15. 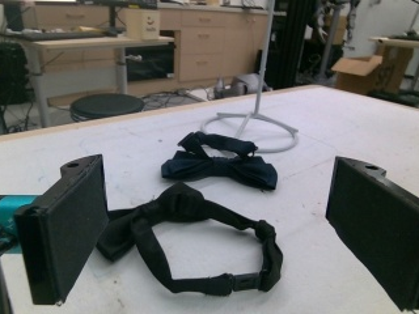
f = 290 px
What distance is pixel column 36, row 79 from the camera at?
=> approximately 1.53 metres
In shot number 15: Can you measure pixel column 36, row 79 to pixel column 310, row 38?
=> approximately 3.13 metres
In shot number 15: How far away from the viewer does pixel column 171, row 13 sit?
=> approximately 2.61 metres
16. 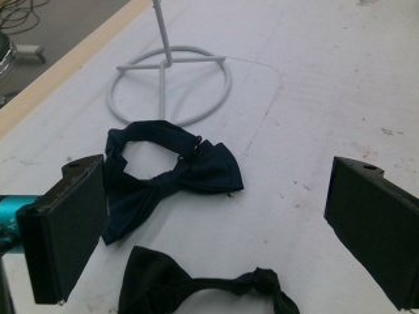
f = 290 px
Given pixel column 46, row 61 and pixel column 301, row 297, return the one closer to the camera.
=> pixel column 301, row 297
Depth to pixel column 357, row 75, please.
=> approximately 0.30 metres
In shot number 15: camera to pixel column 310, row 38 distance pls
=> approximately 3.53 metres
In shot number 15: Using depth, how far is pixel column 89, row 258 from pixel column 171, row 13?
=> approximately 2.81 metres
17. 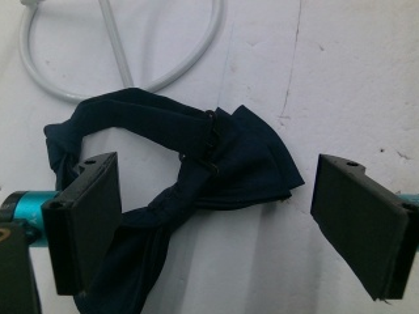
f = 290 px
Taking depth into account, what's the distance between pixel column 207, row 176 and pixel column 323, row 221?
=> approximately 0.05 metres
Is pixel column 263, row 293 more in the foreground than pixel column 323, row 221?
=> no
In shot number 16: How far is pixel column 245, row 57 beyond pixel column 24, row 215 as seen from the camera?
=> approximately 0.27 metres
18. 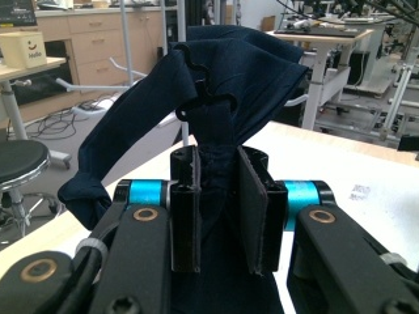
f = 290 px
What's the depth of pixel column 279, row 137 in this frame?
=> approximately 0.64 metres
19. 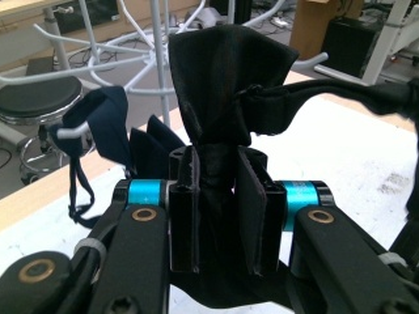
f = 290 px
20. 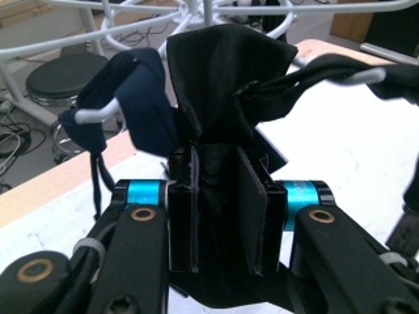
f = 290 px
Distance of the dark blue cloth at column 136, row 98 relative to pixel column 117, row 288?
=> approximately 0.06 metres
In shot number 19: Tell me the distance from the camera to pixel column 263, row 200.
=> approximately 0.07 metres
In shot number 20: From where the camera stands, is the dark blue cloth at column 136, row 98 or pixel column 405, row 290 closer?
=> pixel column 405, row 290
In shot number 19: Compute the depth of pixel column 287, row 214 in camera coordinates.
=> approximately 0.08 metres
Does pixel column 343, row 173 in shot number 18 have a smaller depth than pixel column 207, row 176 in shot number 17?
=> no
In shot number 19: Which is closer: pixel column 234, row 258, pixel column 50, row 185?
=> pixel column 234, row 258
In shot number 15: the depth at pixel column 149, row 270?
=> approximately 0.19 metres
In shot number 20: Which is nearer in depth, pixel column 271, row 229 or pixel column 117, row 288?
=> pixel column 117, row 288
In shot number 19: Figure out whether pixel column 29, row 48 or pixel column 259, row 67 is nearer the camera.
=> pixel column 259, row 67
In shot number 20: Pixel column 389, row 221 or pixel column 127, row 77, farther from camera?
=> pixel column 389, row 221
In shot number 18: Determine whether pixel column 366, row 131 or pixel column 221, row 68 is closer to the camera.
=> pixel column 221, row 68
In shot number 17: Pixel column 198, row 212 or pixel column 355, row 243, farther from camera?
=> pixel column 198, row 212
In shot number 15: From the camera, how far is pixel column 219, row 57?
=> approximately 3.15 metres
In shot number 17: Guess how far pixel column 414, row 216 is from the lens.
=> approximately 0.07 metres
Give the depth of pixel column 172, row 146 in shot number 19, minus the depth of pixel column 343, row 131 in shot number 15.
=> -0.29 metres
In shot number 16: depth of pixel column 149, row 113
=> approximately 0.29 metres
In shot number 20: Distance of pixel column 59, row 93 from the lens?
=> approximately 0.92 metres
